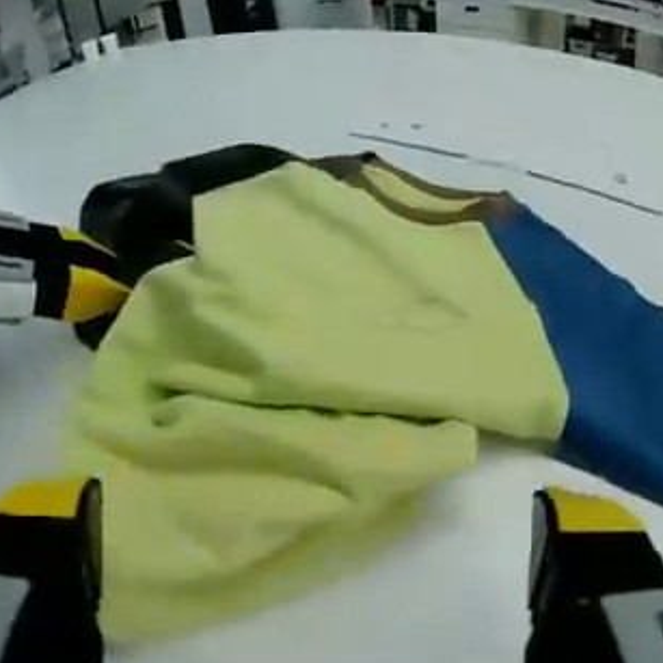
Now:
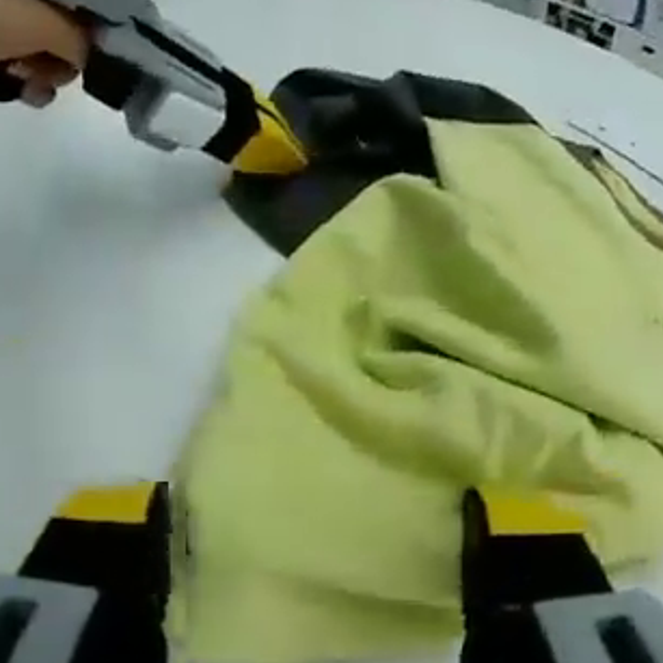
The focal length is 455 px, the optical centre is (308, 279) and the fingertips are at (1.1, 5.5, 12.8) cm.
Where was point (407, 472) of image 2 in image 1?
[191, 486]
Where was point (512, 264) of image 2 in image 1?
[235, 313]
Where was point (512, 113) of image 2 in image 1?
[274, 158]
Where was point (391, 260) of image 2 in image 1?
[159, 337]
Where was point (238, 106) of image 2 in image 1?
[45, 270]
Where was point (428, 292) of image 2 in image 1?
[184, 354]
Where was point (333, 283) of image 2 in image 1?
[125, 371]
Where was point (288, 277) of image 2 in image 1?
[94, 378]
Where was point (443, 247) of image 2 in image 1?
[183, 317]
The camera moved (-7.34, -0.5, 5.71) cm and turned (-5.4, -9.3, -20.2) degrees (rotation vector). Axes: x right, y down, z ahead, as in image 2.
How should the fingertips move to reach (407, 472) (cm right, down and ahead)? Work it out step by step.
In image 1: (191, 486)
Lens distortion: too large to triangulate
Estimated depth ≈ 12.6 cm
Right of the camera ≈ 3.0 cm
Down from the camera ≈ 5.8 cm
Offset = (right, down, depth) - fingertips = (3.0, 5.8, 12.6) - (1.1, 5.5, 12.8) = (1.9, 0.3, -0.2) cm
Would the fingertips close on that exact spot? yes
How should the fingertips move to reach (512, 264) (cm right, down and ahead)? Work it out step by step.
In image 1: (235, 313)
Lens distortion: too large to triangulate
Estimated depth ≈ 15.0 cm
Right of the camera ≈ 7.2 cm
Down from the camera ≈ -0.5 cm
Offset = (right, down, depth) - fingertips = (7.2, -0.5, 15.0) - (1.1, 5.5, 12.8) = (6.1, -6.0, 2.2) cm
Would the fingertips close on that exact spot? no
